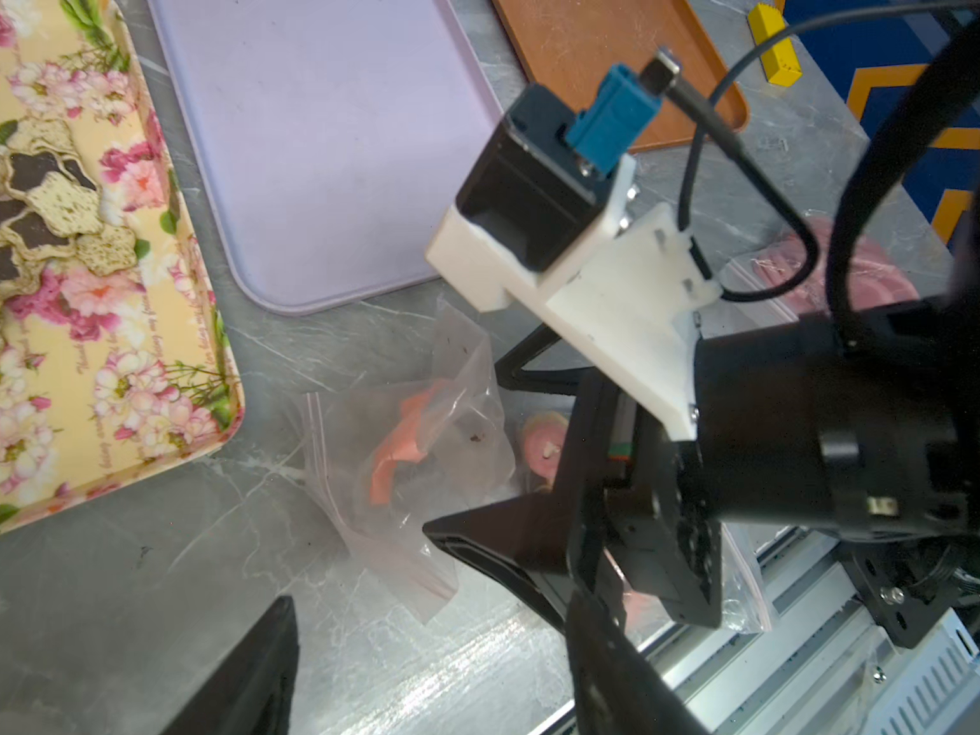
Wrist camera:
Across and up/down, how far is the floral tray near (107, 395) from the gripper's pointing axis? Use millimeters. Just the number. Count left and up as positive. [169, -21]
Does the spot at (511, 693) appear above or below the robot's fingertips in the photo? below
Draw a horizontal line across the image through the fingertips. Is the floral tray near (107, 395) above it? yes
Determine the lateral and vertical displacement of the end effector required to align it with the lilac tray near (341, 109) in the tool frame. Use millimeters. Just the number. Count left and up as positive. [68, 109]
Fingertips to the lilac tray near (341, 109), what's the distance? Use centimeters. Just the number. 32.0
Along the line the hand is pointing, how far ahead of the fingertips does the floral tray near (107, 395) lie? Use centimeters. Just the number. 13.0
